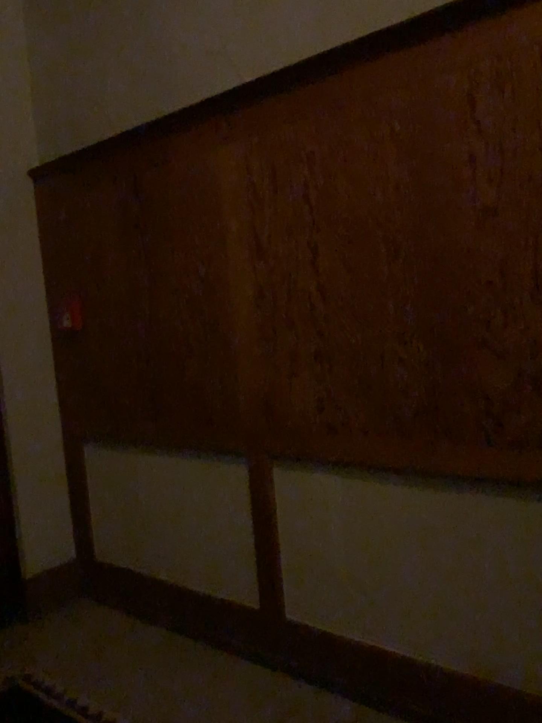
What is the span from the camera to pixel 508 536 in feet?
6.00

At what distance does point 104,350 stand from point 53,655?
1.37 m

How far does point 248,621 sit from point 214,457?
70cm

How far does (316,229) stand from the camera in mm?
2104

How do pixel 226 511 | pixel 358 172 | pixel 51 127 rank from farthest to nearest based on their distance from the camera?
1. pixel 51 127
2. pixel 226 511
3. pixel 358 172

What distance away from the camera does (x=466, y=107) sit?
1736mm

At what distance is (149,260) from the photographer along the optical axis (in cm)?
266

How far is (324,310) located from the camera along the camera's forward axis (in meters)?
2.12

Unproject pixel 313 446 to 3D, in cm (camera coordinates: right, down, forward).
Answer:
(16, 34, 223)

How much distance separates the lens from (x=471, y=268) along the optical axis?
5.84ft

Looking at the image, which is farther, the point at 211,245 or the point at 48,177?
the point at 48,177

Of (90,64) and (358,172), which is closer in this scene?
(358,172)

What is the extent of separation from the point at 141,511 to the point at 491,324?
193 centimetres

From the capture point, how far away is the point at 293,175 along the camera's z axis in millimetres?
2137

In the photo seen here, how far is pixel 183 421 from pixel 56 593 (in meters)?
1.28

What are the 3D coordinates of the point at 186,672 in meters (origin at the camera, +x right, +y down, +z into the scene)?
(-0.33, 1.27, 2.42)

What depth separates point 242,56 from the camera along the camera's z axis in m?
2.24

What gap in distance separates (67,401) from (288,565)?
4.93 ft

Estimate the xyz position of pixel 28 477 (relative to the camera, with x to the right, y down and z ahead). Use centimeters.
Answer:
(-124, 63, 311)

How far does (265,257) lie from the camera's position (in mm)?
2258

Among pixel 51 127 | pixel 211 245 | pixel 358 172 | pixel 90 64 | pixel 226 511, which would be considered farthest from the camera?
pixel 51 127

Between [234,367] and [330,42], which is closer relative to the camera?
[330,42]

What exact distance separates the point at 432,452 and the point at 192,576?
1.39 meters
